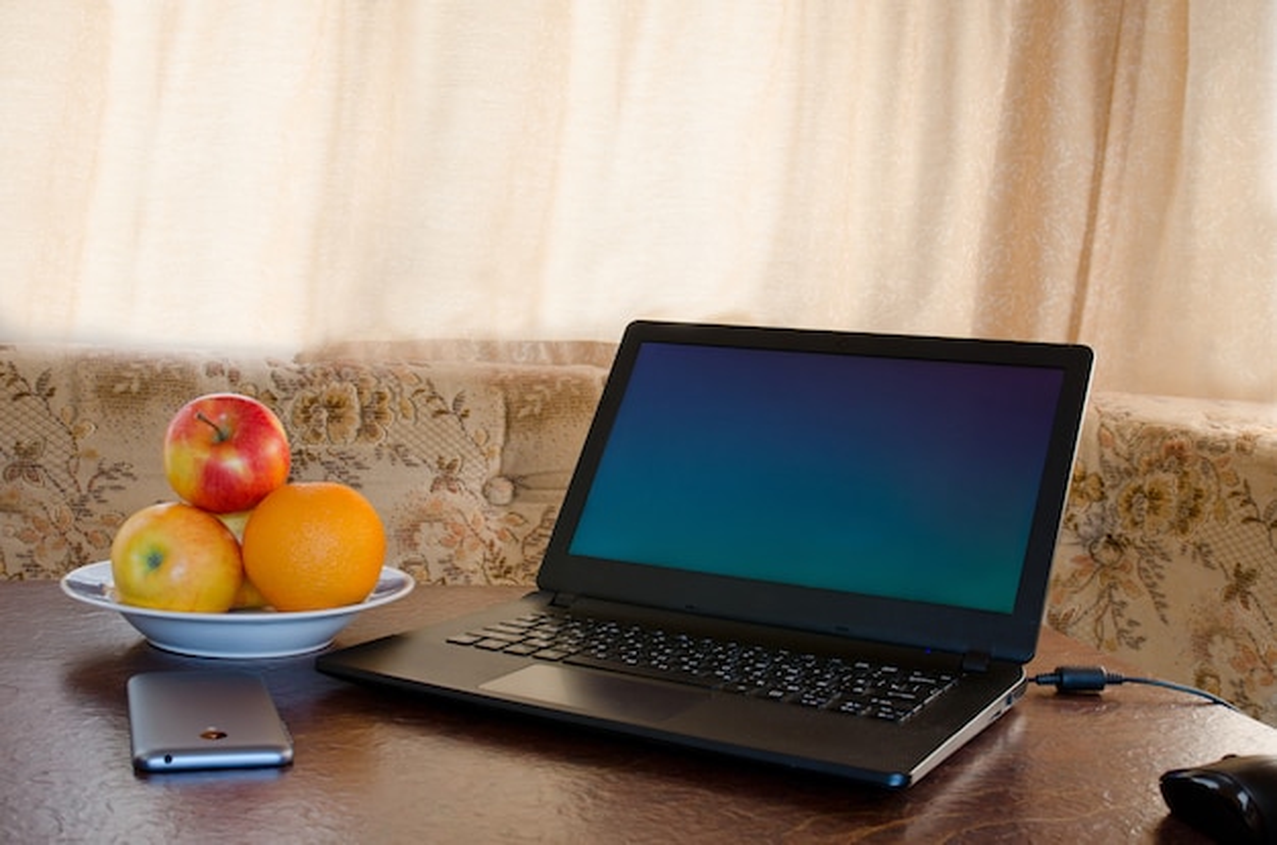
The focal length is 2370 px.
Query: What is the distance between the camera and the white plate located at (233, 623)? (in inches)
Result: 50.8
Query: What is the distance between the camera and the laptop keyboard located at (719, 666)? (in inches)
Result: 50.4
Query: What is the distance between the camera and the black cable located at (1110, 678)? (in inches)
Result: 52.7
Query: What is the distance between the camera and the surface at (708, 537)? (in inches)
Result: 56.4
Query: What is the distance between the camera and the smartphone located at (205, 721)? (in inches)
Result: 45.2
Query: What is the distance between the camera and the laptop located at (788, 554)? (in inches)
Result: 55.3
